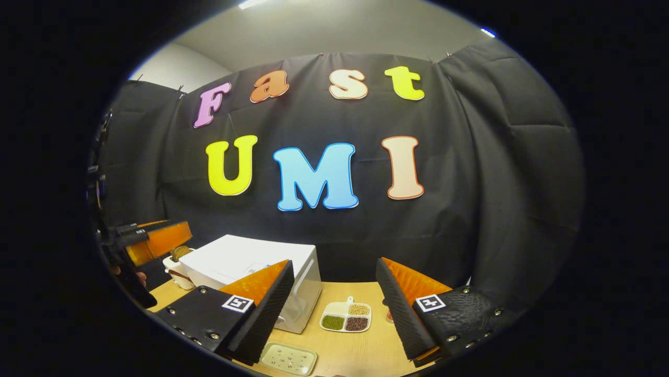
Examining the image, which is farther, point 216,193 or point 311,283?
point 216,193

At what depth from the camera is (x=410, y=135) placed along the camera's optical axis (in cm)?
64.8

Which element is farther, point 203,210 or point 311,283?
point 203,210

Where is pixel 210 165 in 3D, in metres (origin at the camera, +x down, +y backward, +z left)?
(-0.153, -0.681, 0.643)

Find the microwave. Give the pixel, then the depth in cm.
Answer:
(251,265), 38.2 cm

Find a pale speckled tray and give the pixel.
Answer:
[289,358]

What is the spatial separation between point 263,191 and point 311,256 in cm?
39.6

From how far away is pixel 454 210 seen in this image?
0.613 meters

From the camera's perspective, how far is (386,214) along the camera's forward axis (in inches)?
26.45

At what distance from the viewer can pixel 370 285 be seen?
570 millimetres

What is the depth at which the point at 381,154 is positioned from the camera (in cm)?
66.2

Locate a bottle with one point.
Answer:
[389, 314]

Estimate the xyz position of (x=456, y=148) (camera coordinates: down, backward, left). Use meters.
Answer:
(-0.223, -0.599, -0.551)

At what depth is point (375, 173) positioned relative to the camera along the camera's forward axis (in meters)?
0.668

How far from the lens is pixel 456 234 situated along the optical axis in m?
0.615

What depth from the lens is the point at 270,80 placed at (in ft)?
2.159

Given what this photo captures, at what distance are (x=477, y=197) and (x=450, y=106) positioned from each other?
520 mm

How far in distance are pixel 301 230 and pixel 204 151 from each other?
0.708 metres

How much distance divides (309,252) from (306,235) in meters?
0.217
